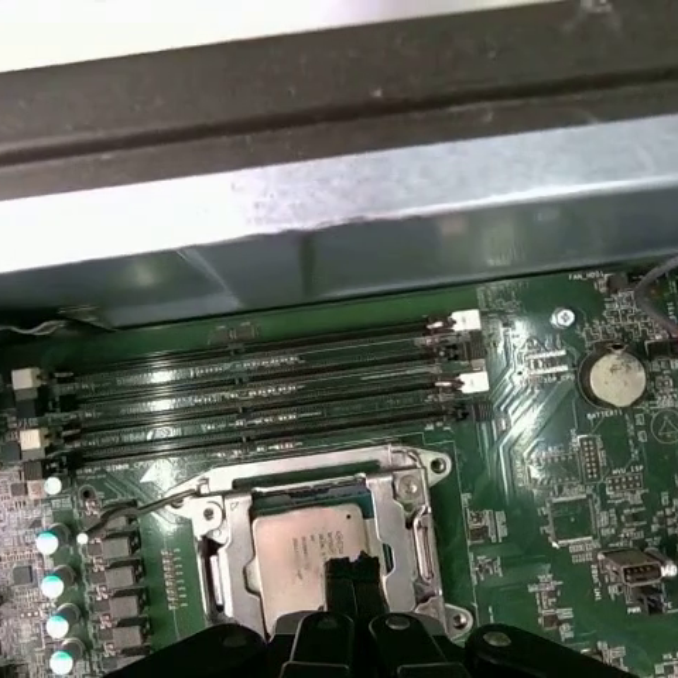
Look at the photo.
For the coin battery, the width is twenty-four millimetres.
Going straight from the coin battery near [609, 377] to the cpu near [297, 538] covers one hundred twenty-two millimetres.
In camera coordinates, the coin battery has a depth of one hundred ninety-five millimetres.
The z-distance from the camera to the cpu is one hundred ninety-two millimetres.
